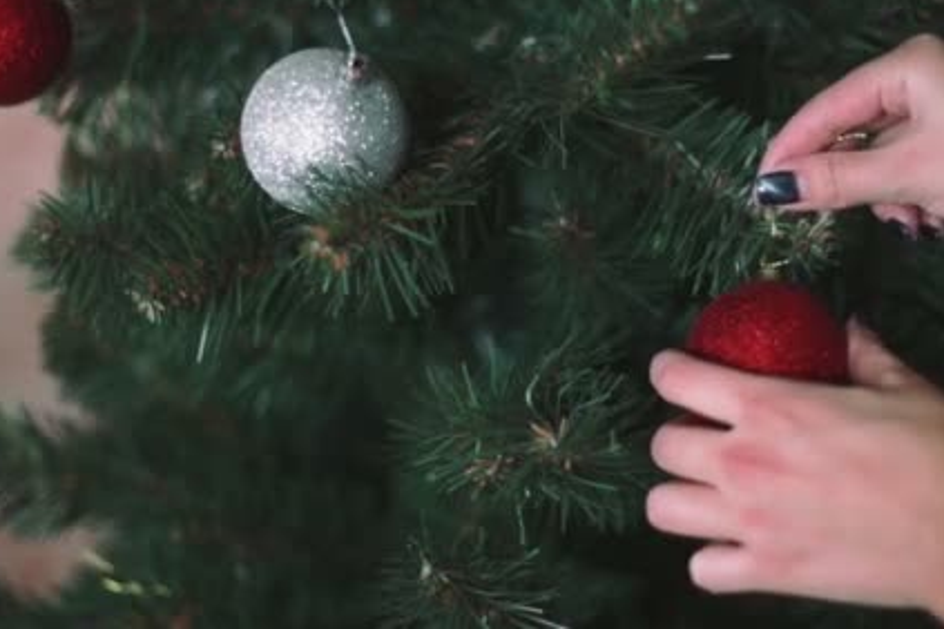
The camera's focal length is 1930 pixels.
Need to know how long the red christmas ball seen at column 773, row 333 is before moving on. Report lengths in centimeters. 5.6
3 cm wide hole, the silver christmas ball seen at column 322, row 126 pass or not
Return a boolean. false
Between the red christmas ball seen at column 773, row 333 and the silver christmas ball seen at column 322, row 126, what's the distance? Report lengths in centimeters. 19.2
What's the distance from my viewpoint to the silver christmas ball seen at column 322, row 126? Report lengths in centimeters. 74.4
